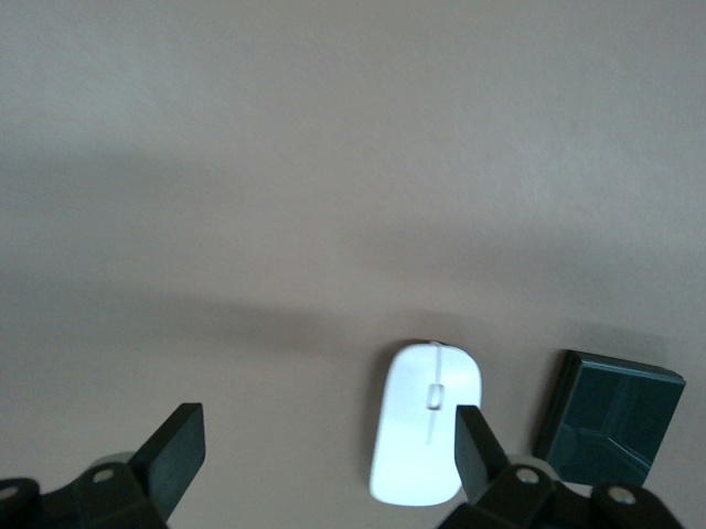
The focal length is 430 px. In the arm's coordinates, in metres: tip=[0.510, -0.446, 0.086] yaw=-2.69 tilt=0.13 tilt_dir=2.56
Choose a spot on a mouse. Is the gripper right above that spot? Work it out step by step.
Mouse: at (432, 375)
Where the gripper would land: (328, 344)
Offset right in the image: about 0.060 m
Offset up in the image: about -0.014 m
Image right, in the arm's axes = (cos(yaw), sin(yaw)) = (cos(-2.69), sin(-2.69)) = (-0.900, -0.436)
Image up, in the arm's axes = (-sin(yaw), cos(yaw)) = (0.436, -0.900)
Move = offset right * image right + offset up * image up = 0.060 * (-0.900, -0.436) + (-0.014) * (0.436, -0.900) = (-0.060, -0.014) m
New position = tip + move = (0.510, -0.446) + (-0.060, -0.014) = (0.450, -0.460) m
Length of the move = sqrt((-0.060)^2 + (-0.014)^2) = 0.062 m
Lined up (within 0.02 m)? 0.062 >= 0.02, so no
